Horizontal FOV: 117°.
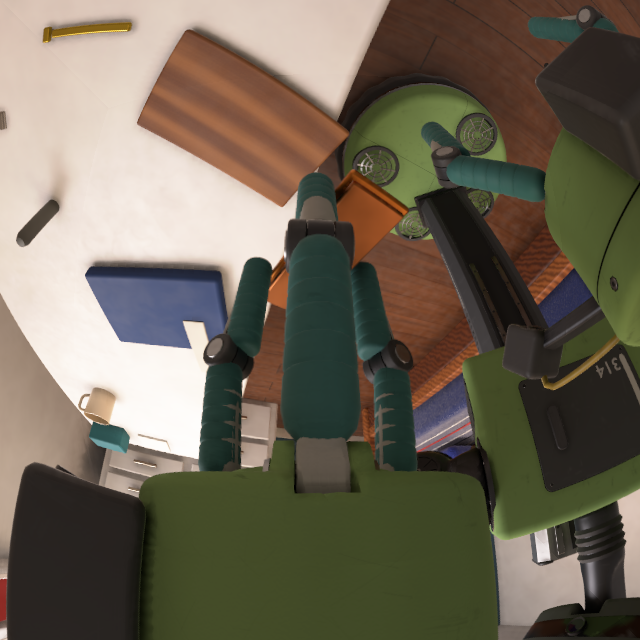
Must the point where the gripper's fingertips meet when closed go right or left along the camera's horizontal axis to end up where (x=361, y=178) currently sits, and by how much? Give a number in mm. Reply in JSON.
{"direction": "right", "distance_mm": 19}

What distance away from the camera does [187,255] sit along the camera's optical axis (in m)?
0.45

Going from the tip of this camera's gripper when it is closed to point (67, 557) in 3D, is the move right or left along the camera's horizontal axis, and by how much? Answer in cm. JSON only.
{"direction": "left", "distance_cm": 3.3}

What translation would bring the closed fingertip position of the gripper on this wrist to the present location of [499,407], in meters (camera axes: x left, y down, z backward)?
(-0.204, 0.122, -0.173)

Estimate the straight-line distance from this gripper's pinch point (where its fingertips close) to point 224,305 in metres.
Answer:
0.41

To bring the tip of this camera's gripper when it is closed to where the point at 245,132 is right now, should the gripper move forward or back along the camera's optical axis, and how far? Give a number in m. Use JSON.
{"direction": "forward", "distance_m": 0.171}

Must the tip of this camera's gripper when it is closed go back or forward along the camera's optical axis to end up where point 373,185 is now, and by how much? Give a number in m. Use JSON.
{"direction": "back", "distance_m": 0.018}

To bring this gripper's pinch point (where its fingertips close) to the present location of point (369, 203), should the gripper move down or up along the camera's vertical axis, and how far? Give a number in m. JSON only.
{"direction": "up", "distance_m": 0.020}

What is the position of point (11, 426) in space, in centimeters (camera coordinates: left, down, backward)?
(148.2, 51.2, -91.7)

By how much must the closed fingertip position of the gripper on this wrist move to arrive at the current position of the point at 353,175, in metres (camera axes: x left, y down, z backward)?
(-0.016, -0.029, 0.022)

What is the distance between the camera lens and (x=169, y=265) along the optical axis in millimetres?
462

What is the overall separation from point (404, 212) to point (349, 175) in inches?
1.10

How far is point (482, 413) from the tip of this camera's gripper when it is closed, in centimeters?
28.9

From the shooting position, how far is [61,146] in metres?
0.28

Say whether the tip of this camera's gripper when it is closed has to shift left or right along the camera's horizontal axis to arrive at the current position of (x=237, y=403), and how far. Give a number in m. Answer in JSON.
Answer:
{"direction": "left", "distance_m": 0.024}

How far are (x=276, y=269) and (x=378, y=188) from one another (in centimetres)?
5.9

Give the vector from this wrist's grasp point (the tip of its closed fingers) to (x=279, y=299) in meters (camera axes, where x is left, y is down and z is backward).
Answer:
(0.017, 0.014, -0.024)

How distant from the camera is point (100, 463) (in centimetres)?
211.7

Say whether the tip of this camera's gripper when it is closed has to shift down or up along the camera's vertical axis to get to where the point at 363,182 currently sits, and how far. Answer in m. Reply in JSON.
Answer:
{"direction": "up", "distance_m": 0.027}
